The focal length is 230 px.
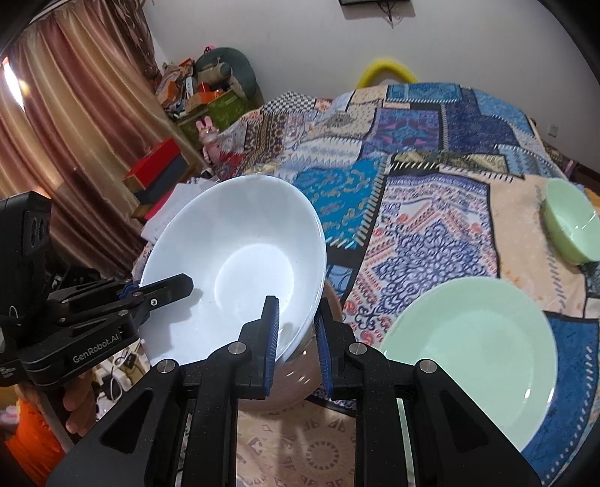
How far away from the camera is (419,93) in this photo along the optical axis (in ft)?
1.73

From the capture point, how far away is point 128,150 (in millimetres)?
1196

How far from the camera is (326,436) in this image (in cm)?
15.3

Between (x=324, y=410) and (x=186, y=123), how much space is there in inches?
67.89

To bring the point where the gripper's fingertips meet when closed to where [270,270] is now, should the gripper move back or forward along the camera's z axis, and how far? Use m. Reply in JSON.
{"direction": "forward", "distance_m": 0.037}

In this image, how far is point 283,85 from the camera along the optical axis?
134.8 centimetres

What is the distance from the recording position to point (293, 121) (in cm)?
82.2

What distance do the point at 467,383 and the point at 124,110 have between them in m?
1.97

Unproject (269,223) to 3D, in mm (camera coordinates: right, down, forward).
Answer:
(-18, -19, 166)

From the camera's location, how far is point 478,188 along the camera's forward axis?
243 mm

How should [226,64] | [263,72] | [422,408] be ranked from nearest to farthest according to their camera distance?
[422,408], [226,64], [263,72]

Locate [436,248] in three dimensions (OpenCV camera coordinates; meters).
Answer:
(0.158, -0.001, 0.221)

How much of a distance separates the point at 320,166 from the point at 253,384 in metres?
0.54

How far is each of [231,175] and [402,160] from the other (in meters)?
0.67

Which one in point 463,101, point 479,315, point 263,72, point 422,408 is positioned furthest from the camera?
point 263,72

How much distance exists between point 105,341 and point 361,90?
0.92 meters

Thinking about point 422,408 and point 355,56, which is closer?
point 422,408

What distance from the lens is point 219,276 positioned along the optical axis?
180mm

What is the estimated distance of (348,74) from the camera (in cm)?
113.0

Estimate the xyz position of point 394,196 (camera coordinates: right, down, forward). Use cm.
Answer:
(14.5, -7.6, 30.6)

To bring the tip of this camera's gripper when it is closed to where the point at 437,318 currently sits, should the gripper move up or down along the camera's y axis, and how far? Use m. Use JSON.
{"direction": "down", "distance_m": 0.025}

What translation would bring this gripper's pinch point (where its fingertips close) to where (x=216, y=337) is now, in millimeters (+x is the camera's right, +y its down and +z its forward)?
(-56, 27, 23)

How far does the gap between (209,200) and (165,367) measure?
13.3cm

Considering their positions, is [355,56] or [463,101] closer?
[463,101]

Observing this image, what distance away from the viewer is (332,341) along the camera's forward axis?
8.4cm

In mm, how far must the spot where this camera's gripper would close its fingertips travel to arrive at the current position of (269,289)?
36

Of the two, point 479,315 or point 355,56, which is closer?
point 479,315
